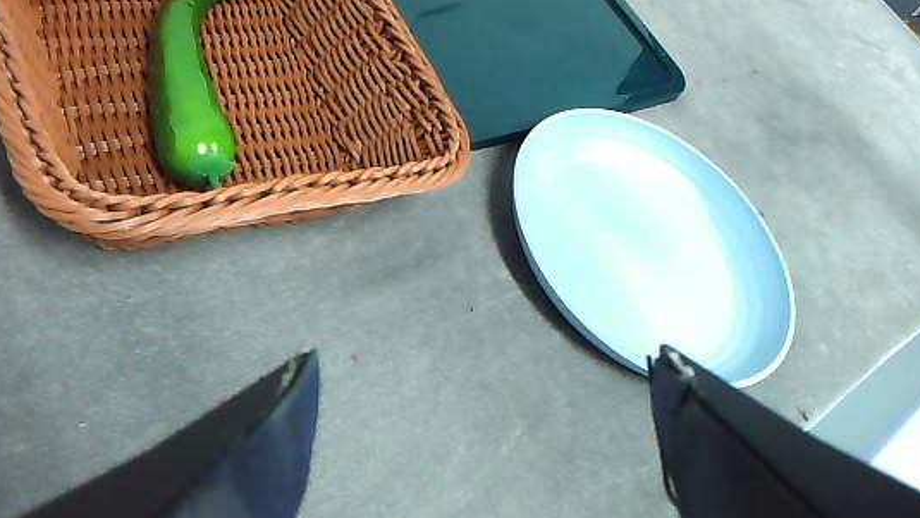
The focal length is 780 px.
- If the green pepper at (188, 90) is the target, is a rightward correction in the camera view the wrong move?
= yes
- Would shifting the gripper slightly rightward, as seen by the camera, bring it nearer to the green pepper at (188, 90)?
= no
